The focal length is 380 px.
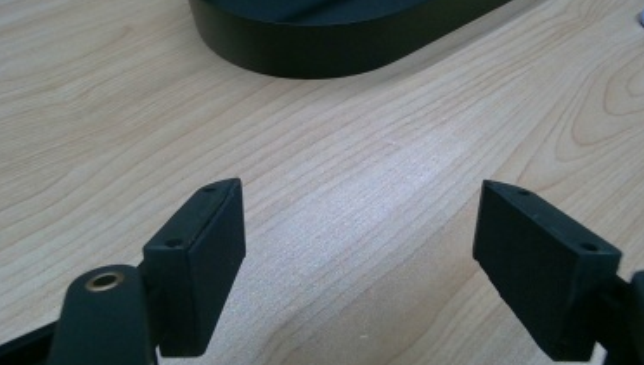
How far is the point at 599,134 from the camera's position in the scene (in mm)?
170

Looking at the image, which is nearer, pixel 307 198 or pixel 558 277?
pixel 558 277

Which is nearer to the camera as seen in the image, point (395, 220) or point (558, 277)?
point (558, 277)

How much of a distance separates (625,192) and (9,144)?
269mm

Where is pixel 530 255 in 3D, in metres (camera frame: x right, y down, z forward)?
(0.043, 0.015, 0.077)

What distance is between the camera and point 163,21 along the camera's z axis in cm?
23.0

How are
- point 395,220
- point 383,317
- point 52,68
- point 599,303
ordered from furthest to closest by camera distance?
point 52,68, point 395,220, point 383,317, point 599,303

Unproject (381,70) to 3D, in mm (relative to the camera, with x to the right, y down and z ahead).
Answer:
(32, -60, 199)

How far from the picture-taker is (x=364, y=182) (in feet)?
0.511

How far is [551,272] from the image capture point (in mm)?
71

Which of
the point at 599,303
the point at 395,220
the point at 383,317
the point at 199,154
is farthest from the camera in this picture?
the point at 199,154

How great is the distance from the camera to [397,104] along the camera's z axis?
0.184 metres

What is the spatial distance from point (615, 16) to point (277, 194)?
235 millimetres

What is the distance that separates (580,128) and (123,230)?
0.203 m

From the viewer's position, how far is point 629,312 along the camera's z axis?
6.1 centimetres

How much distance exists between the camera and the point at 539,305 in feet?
0.244

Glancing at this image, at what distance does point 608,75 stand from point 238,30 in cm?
19.2

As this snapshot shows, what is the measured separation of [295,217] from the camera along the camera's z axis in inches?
5.78

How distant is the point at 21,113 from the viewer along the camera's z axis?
185 millimetres

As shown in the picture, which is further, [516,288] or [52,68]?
[52,68]

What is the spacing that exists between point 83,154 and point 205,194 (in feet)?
0.369

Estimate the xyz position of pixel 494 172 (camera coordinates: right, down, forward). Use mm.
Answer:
(73, -4, 158)

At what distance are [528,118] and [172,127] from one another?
0.552 ft
